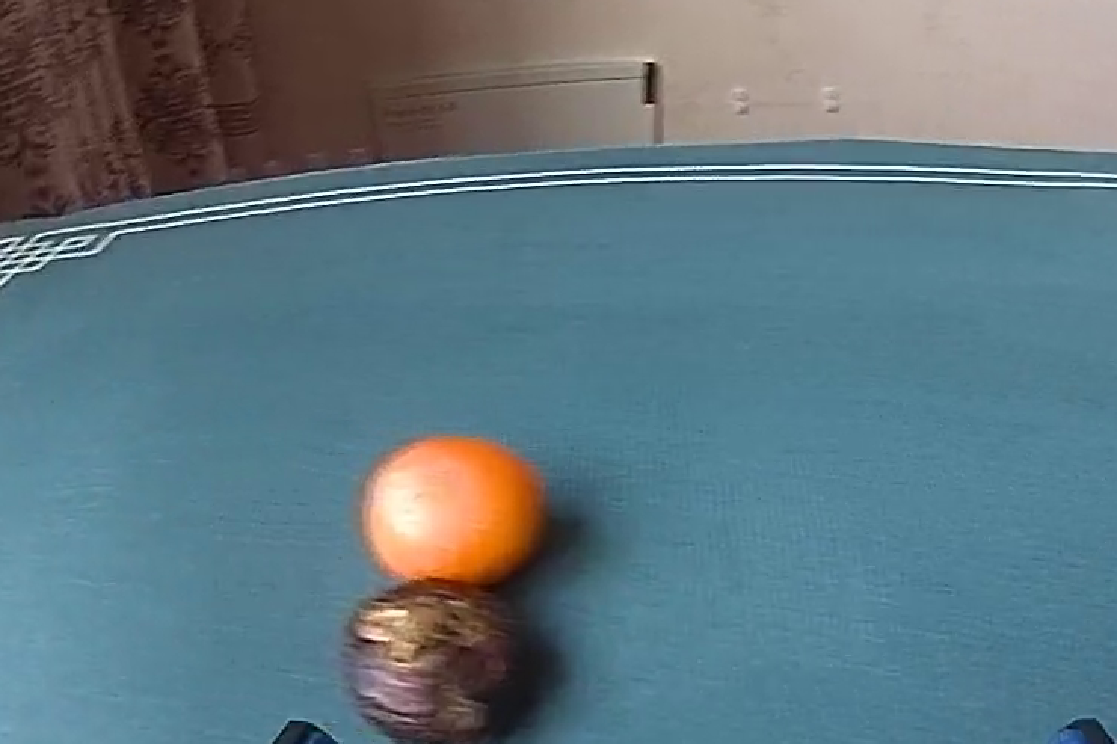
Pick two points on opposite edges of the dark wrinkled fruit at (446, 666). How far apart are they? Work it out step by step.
Real span ≈ 3.9 cm
Edge pixels: (343, 666), (523, 666)
Span in pixels = 523 − 343 = 180 px
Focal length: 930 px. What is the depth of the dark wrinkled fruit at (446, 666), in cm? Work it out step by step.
Depth = focal length × real span ÷ span in pixels = 930 × 3.9 ÷ 180 = 20.1 cm
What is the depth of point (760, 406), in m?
0.278
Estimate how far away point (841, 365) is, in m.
0.295
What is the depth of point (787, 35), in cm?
125.0
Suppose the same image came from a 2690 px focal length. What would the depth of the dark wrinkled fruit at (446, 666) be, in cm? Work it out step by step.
Depth = focal length × real span ÷ span in pixels = 2690 × 3.9 ÷ 180 = 58.3 cm
